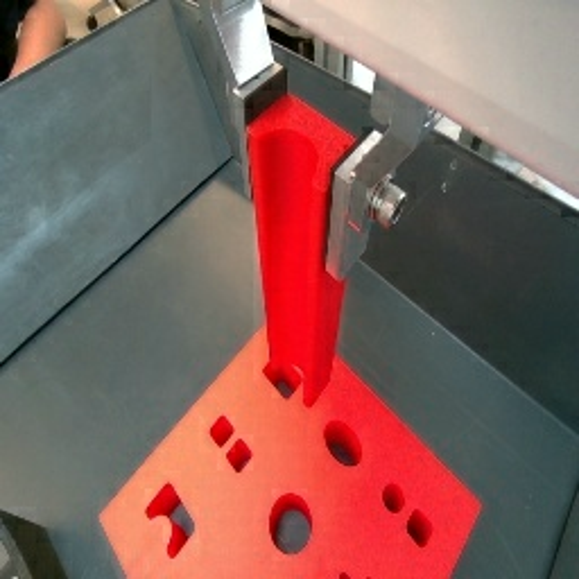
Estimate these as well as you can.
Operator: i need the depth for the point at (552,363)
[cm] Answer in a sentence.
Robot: From the lens, the point at (552,363) is about 32.9 cm away.
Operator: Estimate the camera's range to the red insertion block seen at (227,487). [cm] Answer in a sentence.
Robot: The depth at the red insertion block seen at (227,487) is 30.0 cm.
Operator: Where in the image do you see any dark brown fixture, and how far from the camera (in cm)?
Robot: This photo doesn't show any dark brown fixture.
